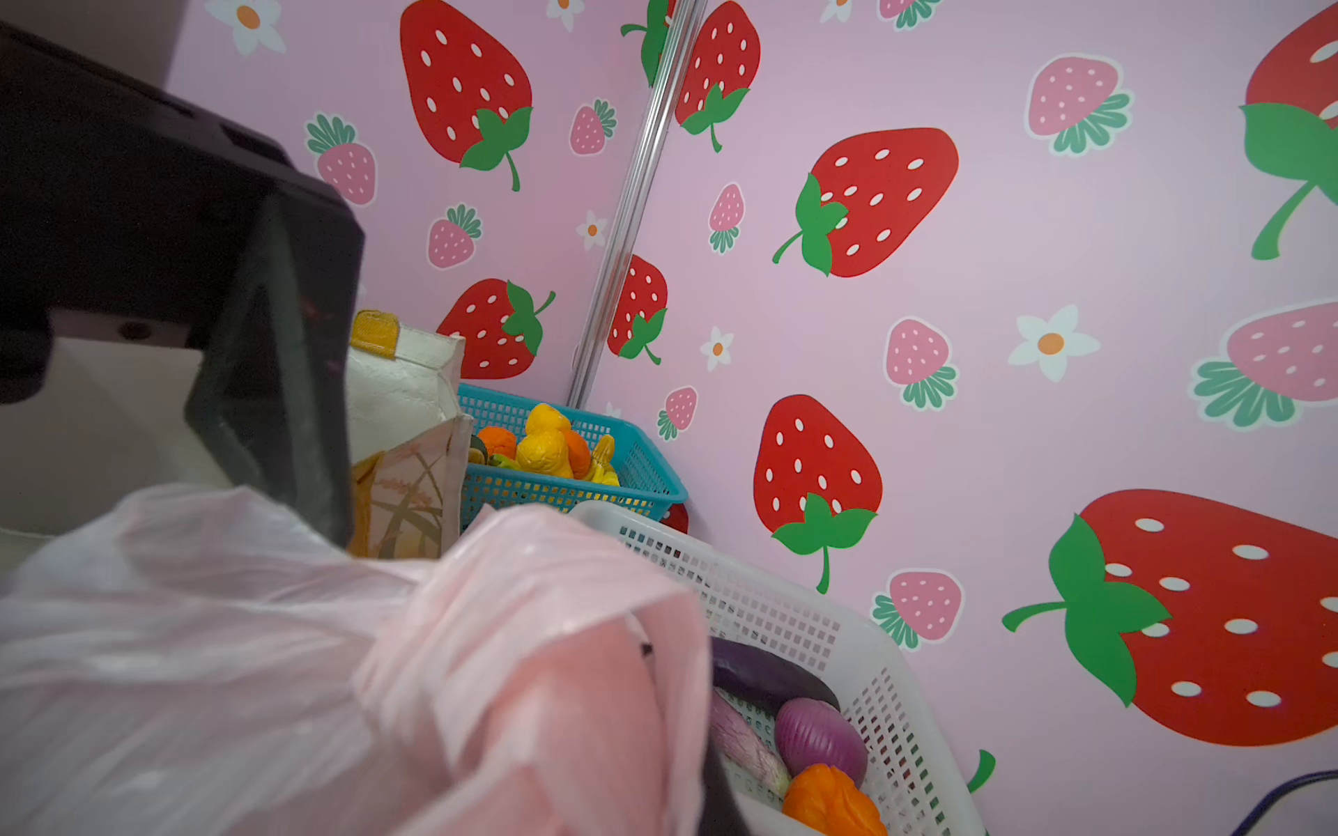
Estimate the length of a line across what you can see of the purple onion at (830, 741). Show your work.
Real size ≈ 7.2 cm
Opposite edges: (774, 731), (866, 749)
Size in pixels = √((866 - 774)² + (749 - 731)²) = 94 px
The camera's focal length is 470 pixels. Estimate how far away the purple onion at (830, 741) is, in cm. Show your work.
Depth = focal length · real size / size in pixels = 470 · 7.2 / 94 = 36.0 cm
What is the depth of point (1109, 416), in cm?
39.6
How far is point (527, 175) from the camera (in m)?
0.73
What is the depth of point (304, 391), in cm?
9.3
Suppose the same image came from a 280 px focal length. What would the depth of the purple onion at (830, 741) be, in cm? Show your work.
Depth = focal length · real size / size in pixels = 280 · 7.2 / 94 = 21.4 cm
